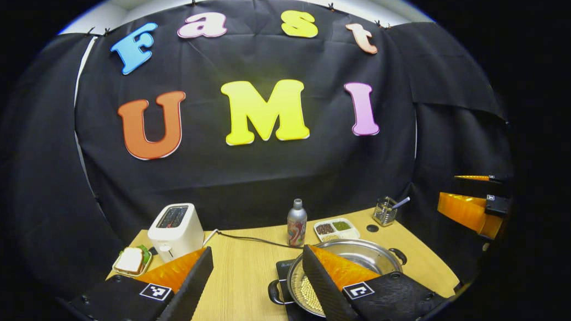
How far away from the viewer does point (x=191, y=61) sit, in cm? No need to be exact. Format: JSON -> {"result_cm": 53}
Next: point (x=330, y=165) or the sandwich at (x=131, y=261), which is closer to the camera? Format: JSON -> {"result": "sandwich at (x=131, y=261)"}
Point (x=383, y=256) from the sandwich at (x=131, y=261), distance, in cm? No need to be exact. Format: JSON -> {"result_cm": 70}
Out of the boxy white toaster at (x=176, y=231) and point (x=383, y=256), which is closer in? Format: JSON -> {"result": "point (x=383, y=256)"}
What depth would a depth sensor at the camera report for point (x=220, y=183), in cm? No need to be exact. Format: JSON -> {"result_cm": 66}
is point (x=122, y=195) behind point (x=373, y=66) depth-wise
Format: JSON -> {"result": false}
Work out how far the boxy white toaster at (x=176, y=231) is from point (x=276, y=137). (in cm) No need to be exact. Format: JSON -> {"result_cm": 51}
How far does point (x=276, y=137) lie from the point of view of this shot, in cm? No need to be exact. Format: JSON -> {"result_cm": 68}
